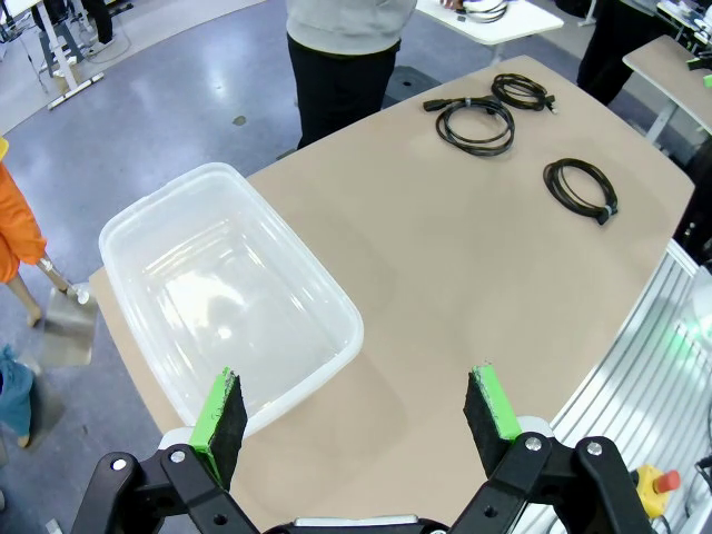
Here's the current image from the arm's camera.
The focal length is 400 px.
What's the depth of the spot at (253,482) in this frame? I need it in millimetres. It's about 421 millimetres away.
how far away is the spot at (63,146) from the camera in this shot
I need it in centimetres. The spot at (63,146) sits about 199.3 centimetres away.
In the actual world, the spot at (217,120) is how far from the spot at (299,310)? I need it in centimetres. It comes to 194.5 centimetres.
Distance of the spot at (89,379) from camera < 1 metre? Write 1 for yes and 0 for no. 0
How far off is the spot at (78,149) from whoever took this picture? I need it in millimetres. The camera is 1971 millimetres from the spot at (78,149).
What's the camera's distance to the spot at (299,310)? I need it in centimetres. The spot at (299,310) sits about 53.1 centimetres away.
